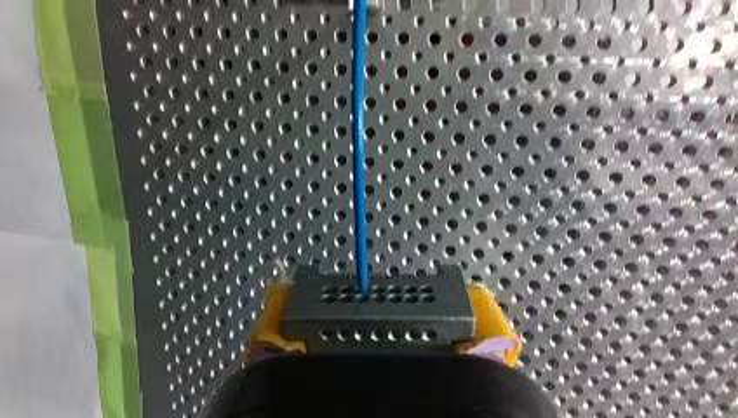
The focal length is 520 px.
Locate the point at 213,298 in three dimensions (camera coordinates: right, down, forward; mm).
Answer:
(-128, 61, 424)

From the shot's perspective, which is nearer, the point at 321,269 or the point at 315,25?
the point at 315,25

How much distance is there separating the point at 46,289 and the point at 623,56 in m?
0.482

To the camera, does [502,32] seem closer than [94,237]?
Yes

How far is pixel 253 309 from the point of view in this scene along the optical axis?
0.420 m

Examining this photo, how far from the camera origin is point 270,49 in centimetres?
35.2

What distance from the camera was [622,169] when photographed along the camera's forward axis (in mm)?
334

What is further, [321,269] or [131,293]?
[131,293]

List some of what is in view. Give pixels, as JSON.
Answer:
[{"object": "black connector", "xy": [378, 307]}, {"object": "blue cable", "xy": [361, 157]}]

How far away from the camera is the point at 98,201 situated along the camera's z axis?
1.356ft

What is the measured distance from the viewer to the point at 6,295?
0.472 m

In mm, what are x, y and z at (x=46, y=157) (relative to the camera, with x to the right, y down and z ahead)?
(-253, -51, 409)

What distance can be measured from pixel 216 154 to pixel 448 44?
180 millimetres

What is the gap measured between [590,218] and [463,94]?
0.389 feet

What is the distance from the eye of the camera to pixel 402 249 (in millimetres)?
379

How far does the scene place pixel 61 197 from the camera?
41.9 cm

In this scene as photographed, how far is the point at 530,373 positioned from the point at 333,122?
9.25 inches

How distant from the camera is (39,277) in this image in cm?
45.4
